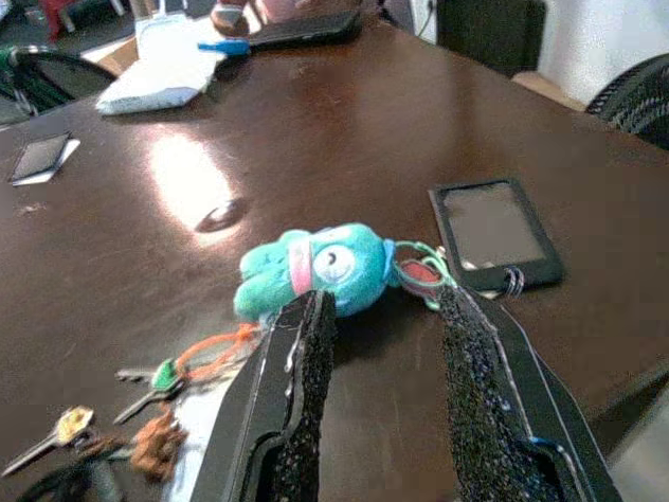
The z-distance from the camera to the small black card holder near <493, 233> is 26.9 centimetres.
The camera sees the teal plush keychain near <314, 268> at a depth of 23.3 centimetres.
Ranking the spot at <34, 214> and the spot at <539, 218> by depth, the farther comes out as the spot at <34, 214>.
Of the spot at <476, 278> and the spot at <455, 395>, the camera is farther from the spot at <476, 278>.
